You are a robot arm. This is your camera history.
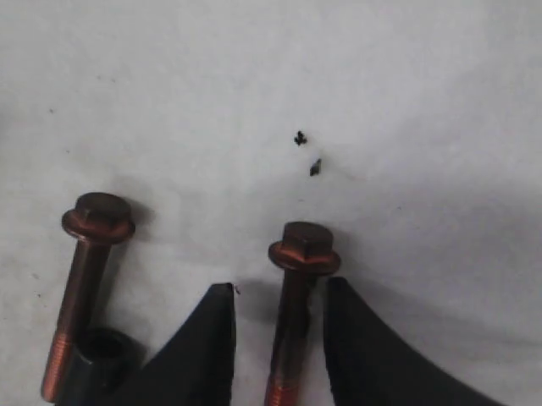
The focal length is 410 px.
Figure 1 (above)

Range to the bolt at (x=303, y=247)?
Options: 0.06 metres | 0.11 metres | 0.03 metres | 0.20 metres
0.11 metres
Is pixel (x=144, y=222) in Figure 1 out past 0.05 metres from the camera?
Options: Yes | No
Yes
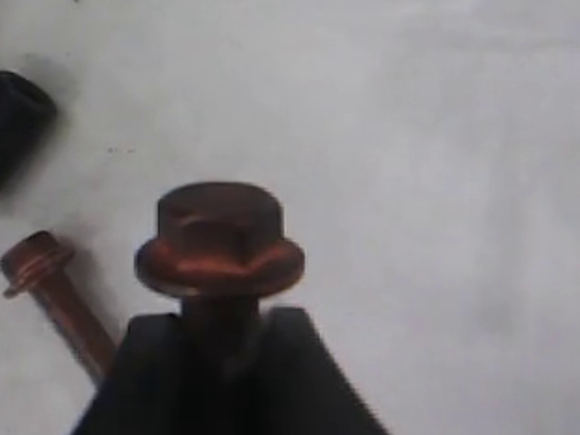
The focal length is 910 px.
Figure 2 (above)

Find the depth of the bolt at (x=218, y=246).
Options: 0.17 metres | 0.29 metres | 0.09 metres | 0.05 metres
0.09 metres
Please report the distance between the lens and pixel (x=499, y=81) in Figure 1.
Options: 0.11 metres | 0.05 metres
0.11 metres
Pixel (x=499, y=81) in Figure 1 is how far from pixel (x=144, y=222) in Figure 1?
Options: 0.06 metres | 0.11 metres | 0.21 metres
0.11 metres
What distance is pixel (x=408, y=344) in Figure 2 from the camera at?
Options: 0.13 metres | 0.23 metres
0.23 metres
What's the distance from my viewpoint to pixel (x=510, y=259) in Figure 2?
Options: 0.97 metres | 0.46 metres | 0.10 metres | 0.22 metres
0.22 metres
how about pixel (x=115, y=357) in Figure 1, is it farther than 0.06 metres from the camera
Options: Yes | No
Yes
